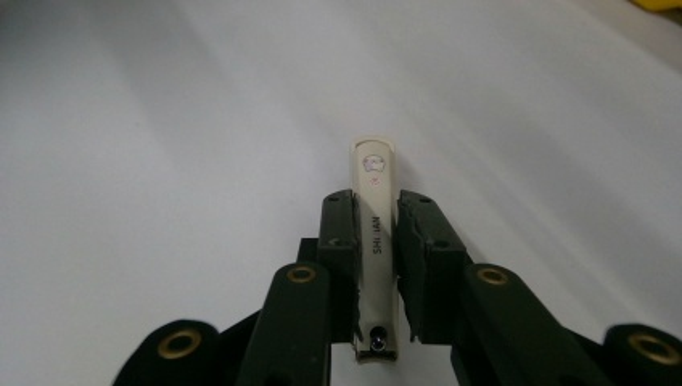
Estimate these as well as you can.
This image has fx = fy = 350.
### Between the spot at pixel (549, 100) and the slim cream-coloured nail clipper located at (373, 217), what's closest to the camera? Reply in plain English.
The slim cream-coloured nail clipper located at (373, 217) is in front.

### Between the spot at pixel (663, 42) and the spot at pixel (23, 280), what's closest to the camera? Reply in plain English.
The spot at pixel (23, 280) is in front.

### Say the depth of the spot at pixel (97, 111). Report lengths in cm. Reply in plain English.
Somewhere near 16.5 centimeters.

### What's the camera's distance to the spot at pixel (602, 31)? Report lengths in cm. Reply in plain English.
It's roughly 16.1 centimeters from the lens.

